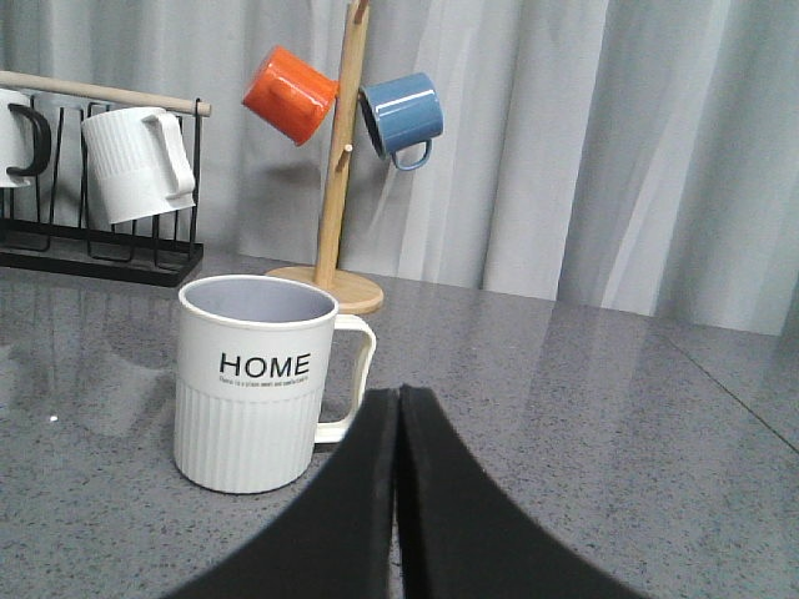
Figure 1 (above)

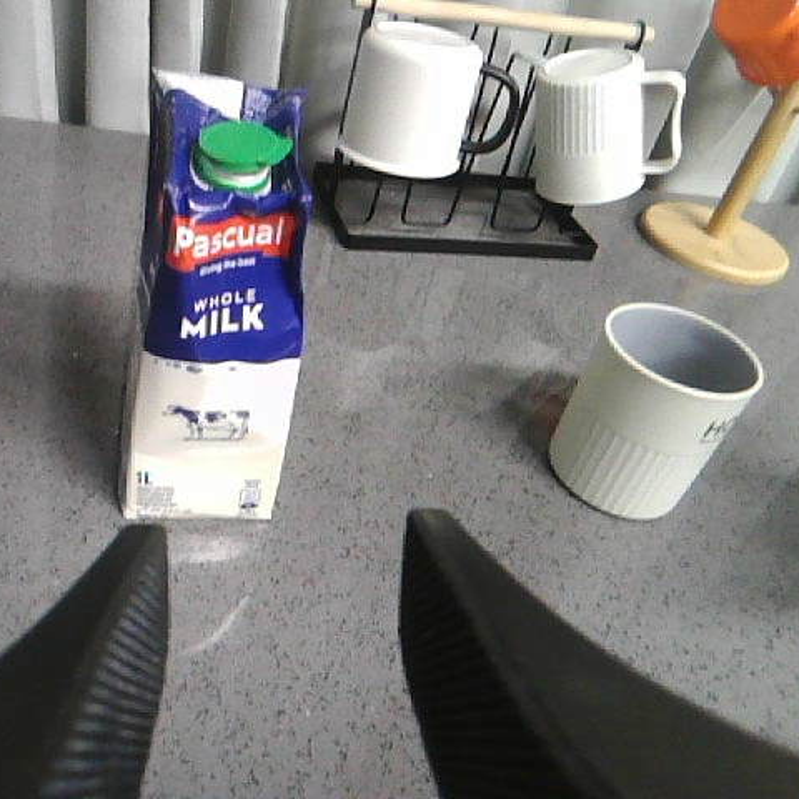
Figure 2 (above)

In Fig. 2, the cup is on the right.
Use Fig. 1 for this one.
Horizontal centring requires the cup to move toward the right.
